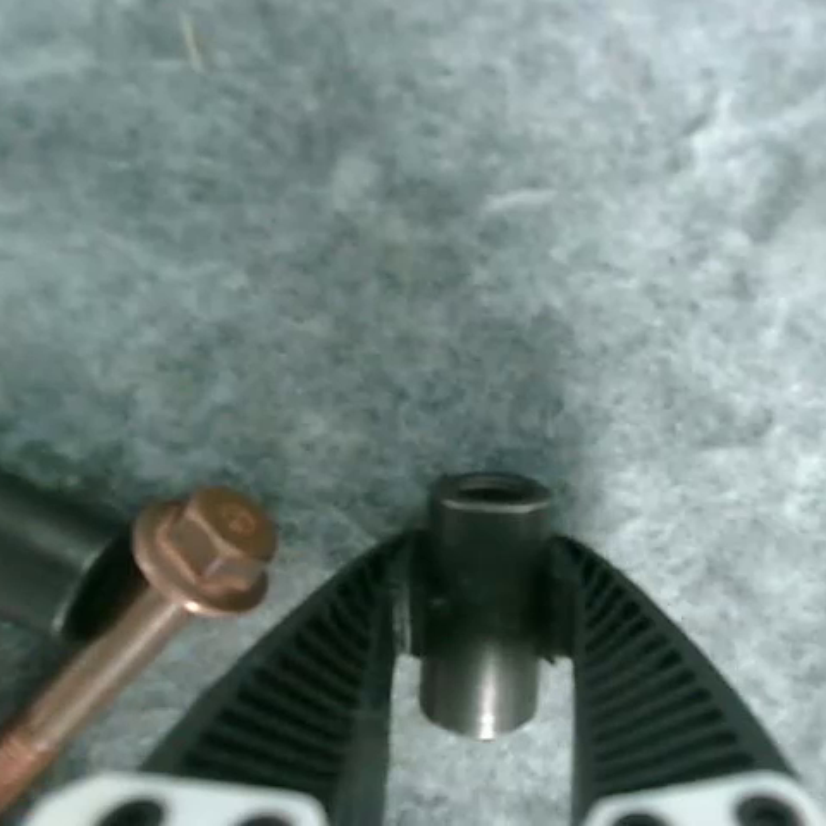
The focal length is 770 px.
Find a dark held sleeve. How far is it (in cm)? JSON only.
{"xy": [480, 661], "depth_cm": 10.8}
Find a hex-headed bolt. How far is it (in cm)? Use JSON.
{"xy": [205, 551], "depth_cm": 10.5}
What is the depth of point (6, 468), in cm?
11.8
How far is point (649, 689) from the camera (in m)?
0.091
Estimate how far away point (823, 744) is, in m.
0.123
